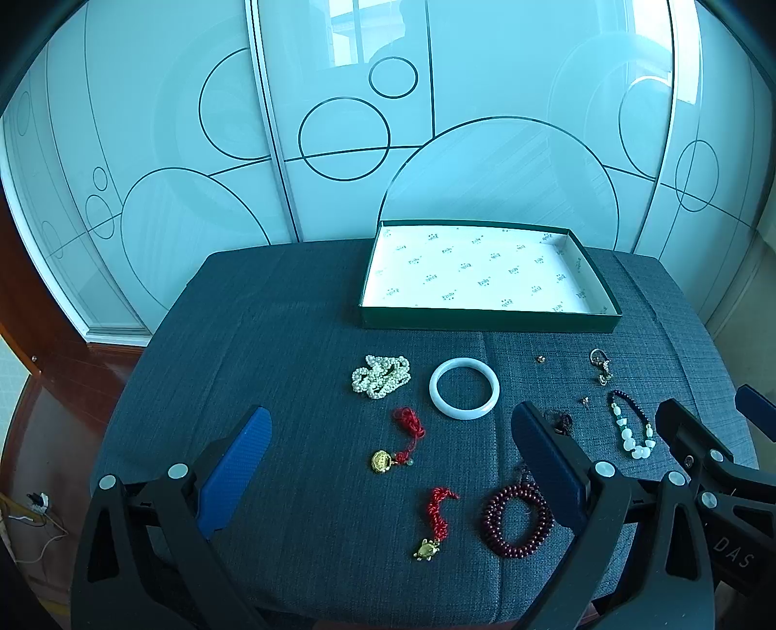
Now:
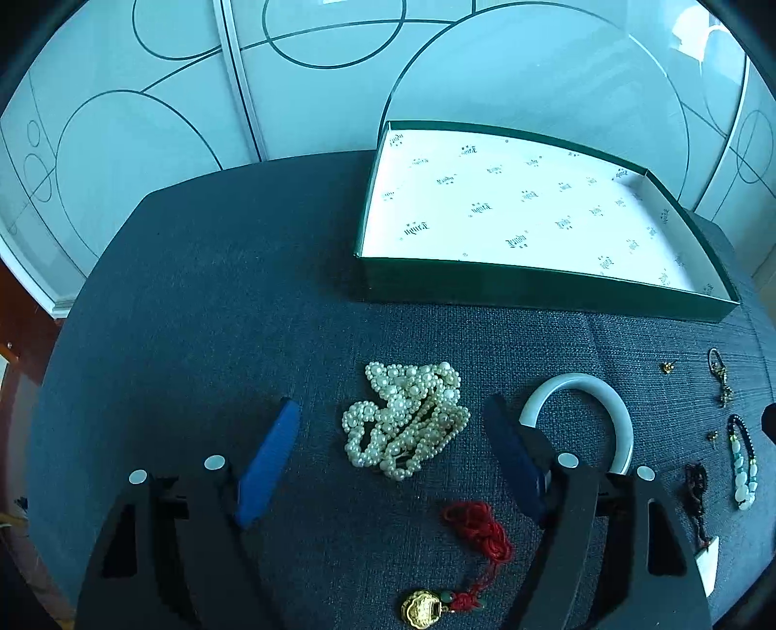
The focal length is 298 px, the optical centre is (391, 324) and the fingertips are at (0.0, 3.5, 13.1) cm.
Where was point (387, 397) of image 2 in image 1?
[373, 366]
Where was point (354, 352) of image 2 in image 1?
[357, 351]
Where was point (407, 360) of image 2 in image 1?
[383, 354]
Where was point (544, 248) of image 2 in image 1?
[465, 298]
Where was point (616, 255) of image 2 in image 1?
[518, 297]
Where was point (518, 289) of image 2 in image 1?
[443, 320]
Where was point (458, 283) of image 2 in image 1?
[411, 319]
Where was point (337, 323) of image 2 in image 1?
[350, 339]
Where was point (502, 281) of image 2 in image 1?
[434, 317]
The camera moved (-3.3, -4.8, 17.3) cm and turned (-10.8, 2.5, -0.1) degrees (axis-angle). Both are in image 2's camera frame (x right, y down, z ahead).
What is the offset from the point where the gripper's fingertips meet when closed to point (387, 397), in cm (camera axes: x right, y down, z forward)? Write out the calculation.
Match in image 1: (373, 366)
Lens distortion: small
Without the rotation = (373, 366) rotated by (10.8, -2.5, 0.1) degrees = (360, 310)
Shift in y = 310 - 397 = -87 px
Pixels from centre = 310 - 324 = -14 px
Depth = (focal length × move down - pixels from centre × move ahead) / shift = (298 × (-4.8) - (-14) × 17.3) / (-87) = (-1430.4 - (-242.2)) / (-87) = -1188.2 / (-87) = 13.7 cm
Right of the camera = (x - centre x) × depth / focal length = (387 - 391) × 13.7 / 298 = -0.2 cm
Down from the camera = (y - centre y) × depth / focal length = (397 - 324) × 13.7 / 298 = 3.4 cm
From the fingertips = (right, down, depth) - fingertips = (-0.2, 3.4, 13.7) - (0.0, 3.5, 13.1) = (-0.2, -0.1, 0.6) cm
Between the fingers? maybe
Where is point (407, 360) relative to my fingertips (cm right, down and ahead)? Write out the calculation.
Match in image 1: (383, 354)
Lens distortion: small
Without the rotation = (383, 354) rotated by (10.8, -2.5, 0.1) degrees = (370, 298)
Shift in y = 298 - 360 = -62 px
Pixels from centre = 298 - 324 = -26 px
Depth = (focal length × move down - pixels from centre × move ahead) / shift = (298 × (-4.8) - (-26) × 17.3) / (-62) = (-1430.4 - (-449.8)) / (-62) = -980.6 / (-62) = 15.8 cm
Right of the camera = (x - centre x) × depth / focal length = (407 - 391) × 15.8 / 298 = 0.8 cm
Down from the camera = (y - centre y) × depth / focal length = (360 - 324) × 15.8 / 298 = 1.9 cm
From the fingertips = (right, down, depth) - fingertips = (0.8, 1.9, 15.8) - (0.0, 3.5, 13.1) = (0.8, -1.6, 2.7) cm
Between the fingers? no
